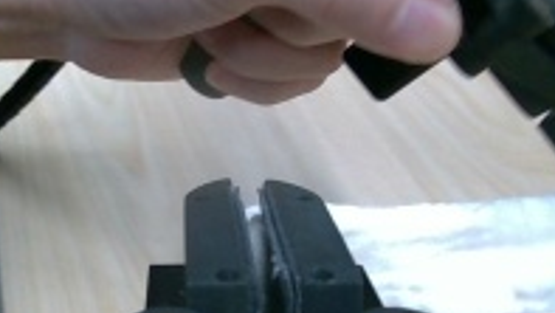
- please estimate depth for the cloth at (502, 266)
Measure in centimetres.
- 13.3 centimetres
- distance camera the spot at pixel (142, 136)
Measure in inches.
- 12.3 inches
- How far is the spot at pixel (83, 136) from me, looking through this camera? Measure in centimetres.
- 31.2 centimetres
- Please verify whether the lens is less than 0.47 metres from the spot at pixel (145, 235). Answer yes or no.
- yes
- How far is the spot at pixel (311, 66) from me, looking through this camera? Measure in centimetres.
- 19.4 centimetres
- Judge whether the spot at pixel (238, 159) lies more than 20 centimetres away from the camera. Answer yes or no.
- yes
